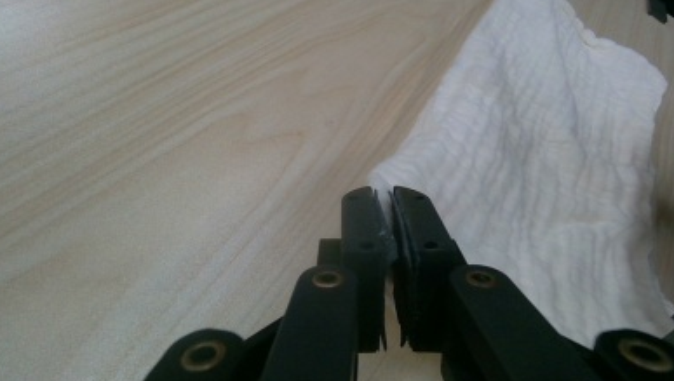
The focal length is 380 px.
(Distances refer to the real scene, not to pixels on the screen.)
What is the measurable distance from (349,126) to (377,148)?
0.02m

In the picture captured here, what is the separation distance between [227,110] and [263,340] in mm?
106

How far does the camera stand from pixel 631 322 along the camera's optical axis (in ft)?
0.47

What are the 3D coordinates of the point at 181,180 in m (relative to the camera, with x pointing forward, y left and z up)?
(0.130, 0.053, 0.004)

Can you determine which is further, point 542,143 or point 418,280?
point 542,143

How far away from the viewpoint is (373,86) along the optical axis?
0.606 feet

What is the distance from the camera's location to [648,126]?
0.22 meters

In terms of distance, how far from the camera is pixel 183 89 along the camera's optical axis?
5.85 inches

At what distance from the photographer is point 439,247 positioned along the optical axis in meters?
0.08

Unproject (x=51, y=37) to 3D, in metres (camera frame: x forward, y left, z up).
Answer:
(0.142, 0.105, 0.057)

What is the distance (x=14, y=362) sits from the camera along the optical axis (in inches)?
3.67

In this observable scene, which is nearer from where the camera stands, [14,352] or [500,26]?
[14,352]

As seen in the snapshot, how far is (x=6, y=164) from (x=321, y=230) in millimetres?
98

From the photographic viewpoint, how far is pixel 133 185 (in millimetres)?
124

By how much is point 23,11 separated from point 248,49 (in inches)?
3.21

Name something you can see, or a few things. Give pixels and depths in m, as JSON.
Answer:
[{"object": "towel", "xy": [535, 169], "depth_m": 0.175}]

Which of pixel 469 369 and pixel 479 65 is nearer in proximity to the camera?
pixel 469 369

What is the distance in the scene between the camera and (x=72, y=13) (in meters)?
0.15
